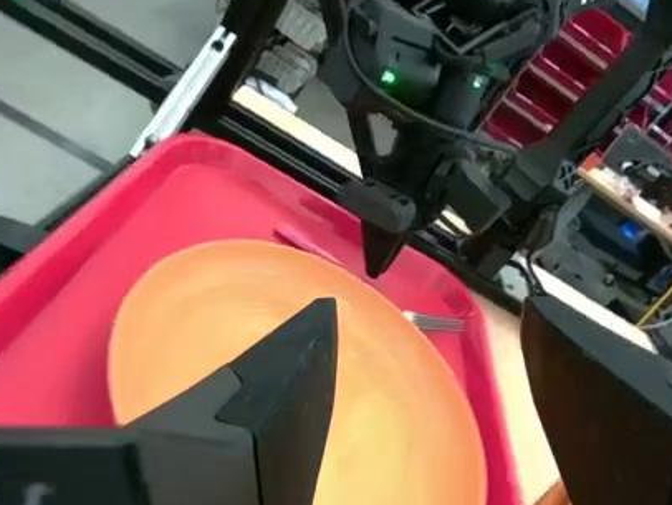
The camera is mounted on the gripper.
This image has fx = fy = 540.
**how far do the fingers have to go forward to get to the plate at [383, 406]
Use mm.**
216 millimetres

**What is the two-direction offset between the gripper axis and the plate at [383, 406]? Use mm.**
left by 6 millimetres, down by 199 millimetres

